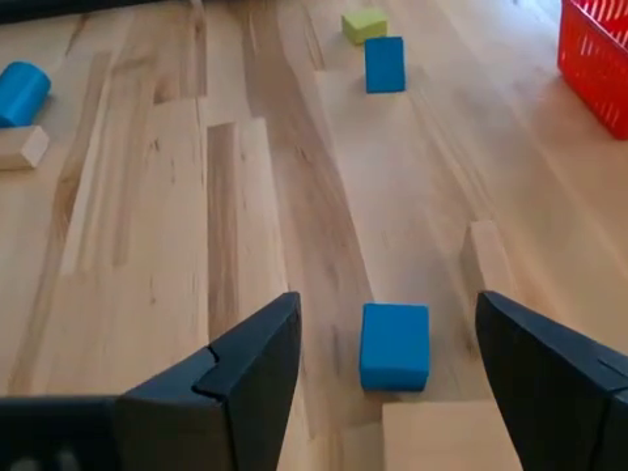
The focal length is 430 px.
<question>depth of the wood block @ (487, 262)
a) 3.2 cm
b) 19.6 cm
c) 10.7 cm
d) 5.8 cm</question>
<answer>b</answer>
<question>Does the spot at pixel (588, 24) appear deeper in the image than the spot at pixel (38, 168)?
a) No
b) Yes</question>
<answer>a</answer>
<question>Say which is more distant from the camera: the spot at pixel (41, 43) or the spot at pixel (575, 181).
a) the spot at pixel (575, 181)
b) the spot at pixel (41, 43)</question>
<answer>b</answer>
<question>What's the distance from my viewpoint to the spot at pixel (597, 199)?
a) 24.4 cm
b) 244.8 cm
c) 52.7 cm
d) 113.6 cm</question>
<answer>a</answer>
